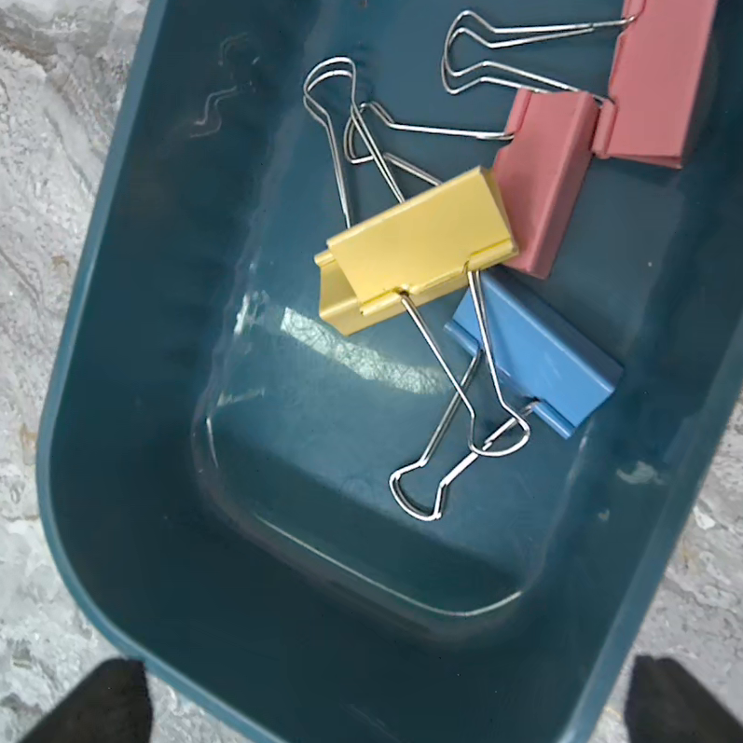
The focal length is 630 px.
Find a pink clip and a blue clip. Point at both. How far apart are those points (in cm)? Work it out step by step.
Pink clip: at (662, 45), depth ≈ 17.6 cm
Blue clip: at (556, 367), depth ≈ 18.5 cm
Offset across the image ≈ 9.0 cm
Depth offset = 18.5 - 17.6 = 0.9 cm
Distance = √(offset across the image² + depth offset²) = √(9.0² + 0.9²) = 9.0 cm
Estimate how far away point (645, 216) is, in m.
0.191
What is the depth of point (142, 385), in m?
0.202
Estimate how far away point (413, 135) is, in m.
0.211
